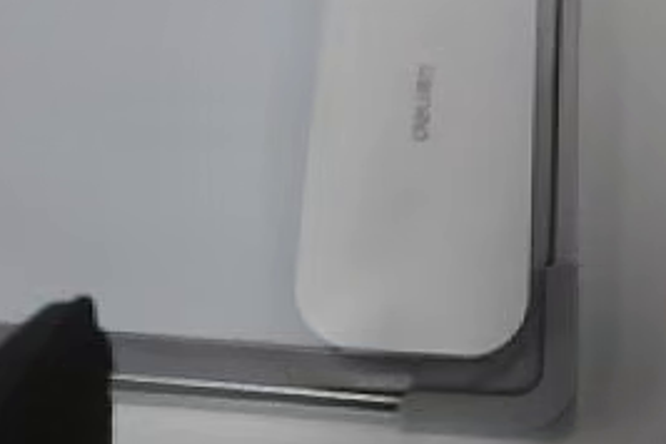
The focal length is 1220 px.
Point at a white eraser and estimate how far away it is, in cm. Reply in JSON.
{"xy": [420, 148], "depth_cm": 32.7}
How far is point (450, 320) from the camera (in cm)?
30.9
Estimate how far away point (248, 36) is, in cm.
37.3
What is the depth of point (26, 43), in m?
0.374
